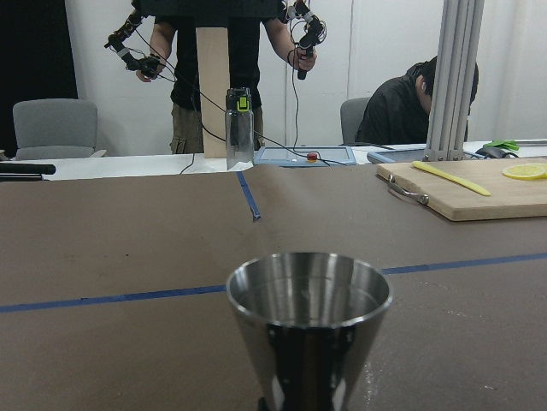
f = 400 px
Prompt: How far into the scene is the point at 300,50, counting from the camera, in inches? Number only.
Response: 54.4

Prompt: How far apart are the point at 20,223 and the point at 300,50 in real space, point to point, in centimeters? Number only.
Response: 113.1

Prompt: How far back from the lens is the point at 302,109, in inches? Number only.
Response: 104.4

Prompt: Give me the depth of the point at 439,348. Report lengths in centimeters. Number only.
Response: 26.9

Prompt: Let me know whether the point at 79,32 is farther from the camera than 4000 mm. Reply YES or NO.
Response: NO

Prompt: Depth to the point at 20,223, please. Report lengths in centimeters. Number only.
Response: 49.0

